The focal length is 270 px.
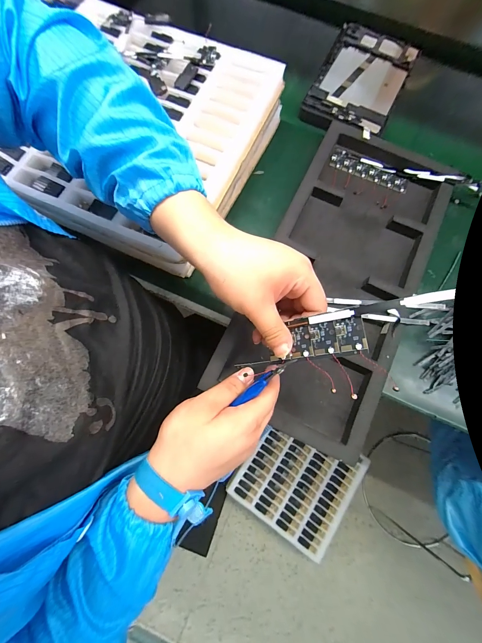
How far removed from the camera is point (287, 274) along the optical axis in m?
0.223

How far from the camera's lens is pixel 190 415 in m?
0.235

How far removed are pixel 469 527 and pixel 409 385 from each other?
0.470 metres

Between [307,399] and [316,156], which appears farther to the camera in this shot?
[316,156]

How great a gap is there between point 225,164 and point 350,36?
1.530 feet

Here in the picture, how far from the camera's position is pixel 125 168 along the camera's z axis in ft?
0.711

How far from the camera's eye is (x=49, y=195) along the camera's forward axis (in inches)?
13.42

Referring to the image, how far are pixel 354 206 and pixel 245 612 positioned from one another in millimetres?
1301

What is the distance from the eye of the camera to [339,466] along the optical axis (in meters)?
0.872

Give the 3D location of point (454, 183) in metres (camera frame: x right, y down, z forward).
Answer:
(0.339, -0.219, 0.424)

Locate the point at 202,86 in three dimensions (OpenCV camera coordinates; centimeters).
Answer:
(-5.7, -34.1, 38.8)

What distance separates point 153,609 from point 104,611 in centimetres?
105.0

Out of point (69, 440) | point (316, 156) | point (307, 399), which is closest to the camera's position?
point (69, 440)

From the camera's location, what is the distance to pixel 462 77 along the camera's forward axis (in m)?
0.564

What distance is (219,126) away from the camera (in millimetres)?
367

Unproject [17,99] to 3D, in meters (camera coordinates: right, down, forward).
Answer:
(-0.188, -0.186, 0.224)

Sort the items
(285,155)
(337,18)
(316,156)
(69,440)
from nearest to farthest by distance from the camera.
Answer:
1. (69,440)
2. (316,156)
3. (285,155)
4. (337,18)

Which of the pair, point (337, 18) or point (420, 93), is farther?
point (337, 18)

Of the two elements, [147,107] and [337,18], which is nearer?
[147,107]

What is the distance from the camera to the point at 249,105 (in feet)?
1.218

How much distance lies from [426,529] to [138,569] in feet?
3.774

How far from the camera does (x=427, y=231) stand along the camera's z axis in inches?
15.77

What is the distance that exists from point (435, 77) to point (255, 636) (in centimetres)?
163.3
